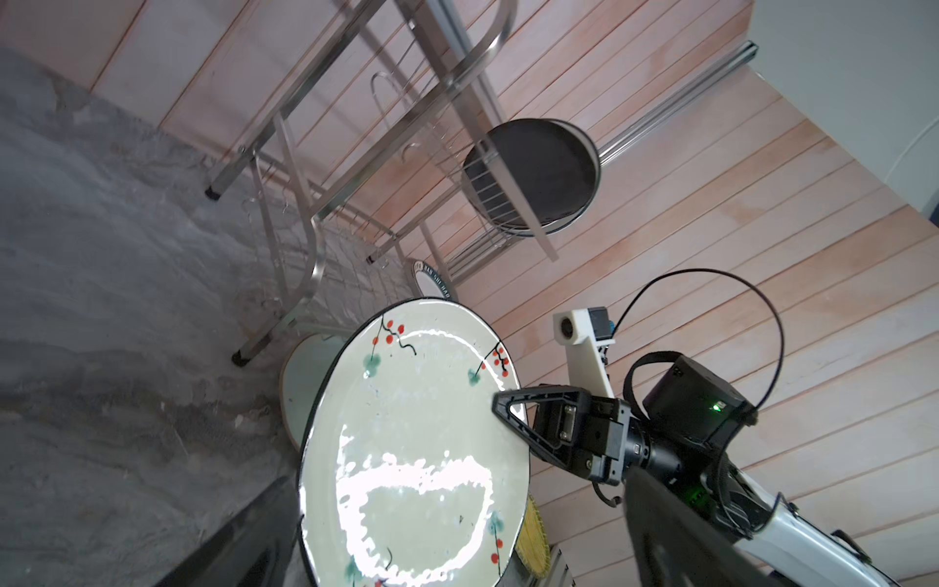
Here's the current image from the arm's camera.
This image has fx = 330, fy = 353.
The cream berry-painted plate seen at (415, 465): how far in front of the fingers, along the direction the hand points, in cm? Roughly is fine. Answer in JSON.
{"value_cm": 7}

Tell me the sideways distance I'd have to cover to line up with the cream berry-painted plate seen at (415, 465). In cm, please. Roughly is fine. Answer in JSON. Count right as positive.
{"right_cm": -3}

